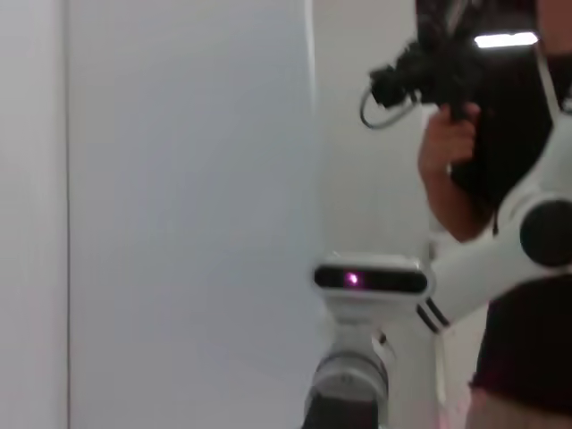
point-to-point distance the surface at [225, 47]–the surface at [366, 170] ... 78cm
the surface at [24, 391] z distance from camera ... 68cm
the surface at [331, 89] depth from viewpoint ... 151cm
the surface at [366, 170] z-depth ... 150cm
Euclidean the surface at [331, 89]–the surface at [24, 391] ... 110cm
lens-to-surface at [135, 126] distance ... 80cm
